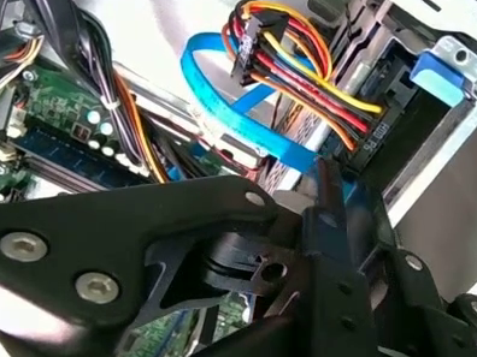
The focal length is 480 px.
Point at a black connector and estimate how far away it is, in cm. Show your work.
Location: (269, 21)
Opposite edges: (235, 78), (276, 10)
Size in the image = sqrt((276 - 235)^2 + (78 - 10)^2) = 79 px
Physical size: about 2.6 cm
Depth = focal length * physical size / size in the image = 480 * 2.6 / 79 = 15.8 cm
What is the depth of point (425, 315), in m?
0.10
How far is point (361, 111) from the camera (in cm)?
15.0
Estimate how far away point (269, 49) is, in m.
0.15
